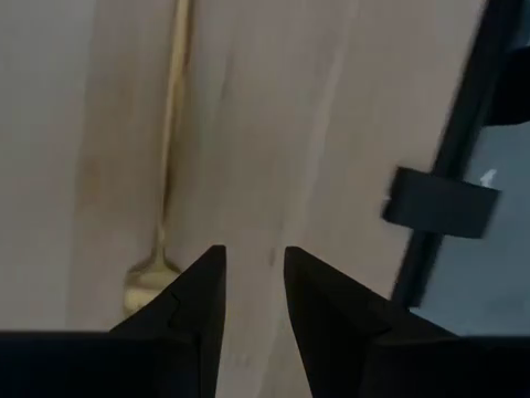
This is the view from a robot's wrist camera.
**Does the hand have to go higher or lower in its camera image to point at the black frame rail at (445, 166)?**
To line up on the black frame rail at (445, 166), the camera view shows the gripper should go up.

**Find the distance between the black frame rail at (445, 166) and the camera.**
From the look of it, the black frame rail at (445, 166) is 6.9 inches from the camera.

**Identify whether the black frame rail at (445, 166) is left or right of the gripper in the image.**
With the gripper as reference, the black frame rail at (445, 166) sits to the right.

